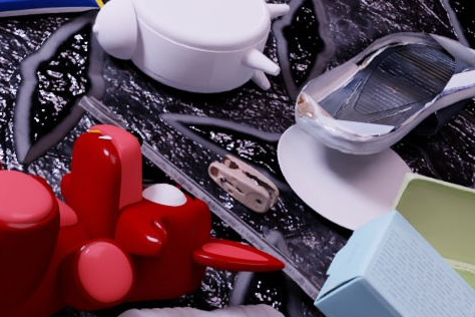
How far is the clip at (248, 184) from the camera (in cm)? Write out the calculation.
Edge pixels: (211, 162), (274, 205)
True span ~ 6.0 cm
Apparent span = sqrt((274 - 211)**2 + (205 - 162)**2) = 76 px
Focal length ~ 920 px
Depth = focal length * true span / apparent span = 920 * 6.0 / 76 = 72.6 cm
